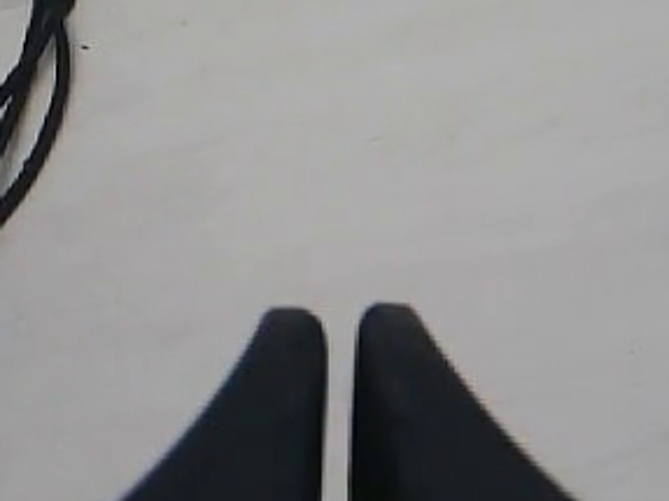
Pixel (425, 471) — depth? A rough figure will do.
about 0.09 m
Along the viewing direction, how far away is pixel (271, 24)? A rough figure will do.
about 0.54 m
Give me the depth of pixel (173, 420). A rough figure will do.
about 0.37 m
